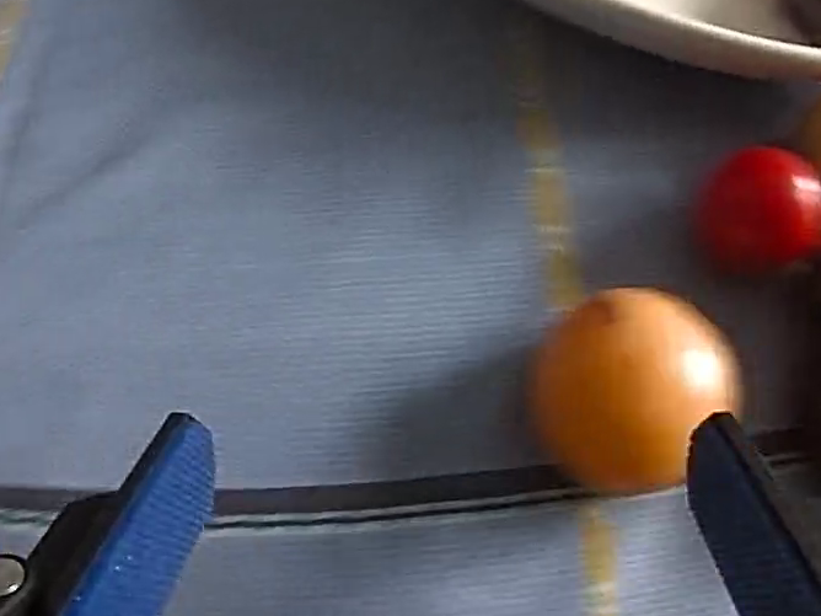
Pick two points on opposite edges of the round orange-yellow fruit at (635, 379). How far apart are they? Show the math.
Physical span ≈ 4.1 cm
Edges: (564, 473), (691, 305)
Span in the image = √((691 - 564)² + (473 - 305)²) = 211 px
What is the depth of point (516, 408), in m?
0.155
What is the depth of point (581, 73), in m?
0.203
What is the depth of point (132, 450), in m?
0.143
